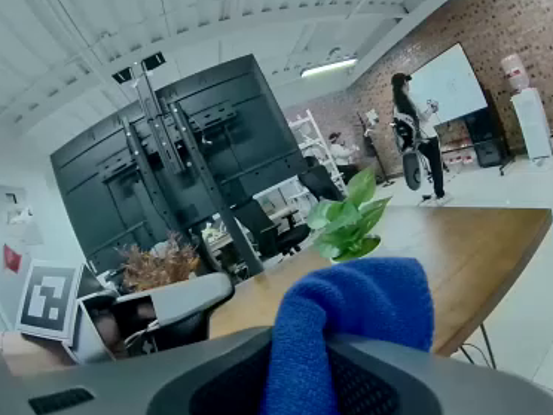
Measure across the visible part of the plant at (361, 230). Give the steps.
Physical span ~ 10.4 cm
Edges: (338, 201), (375, 248)
Span in the image = sqrt((375 - 338)**2 + (248 - 201)**2) = 60 px
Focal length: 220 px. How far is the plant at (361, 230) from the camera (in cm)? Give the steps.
Distance = focal length * physical span / span in the image = 220 * 10.4 / 60 = 38.1 cm
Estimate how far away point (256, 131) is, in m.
1.00
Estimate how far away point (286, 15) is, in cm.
212.9
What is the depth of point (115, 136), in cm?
79.4
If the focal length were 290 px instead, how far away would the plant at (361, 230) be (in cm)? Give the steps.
Distance = focal length * physical span / span in the image = 290 * 10.4 / 60 = 50.3 cm
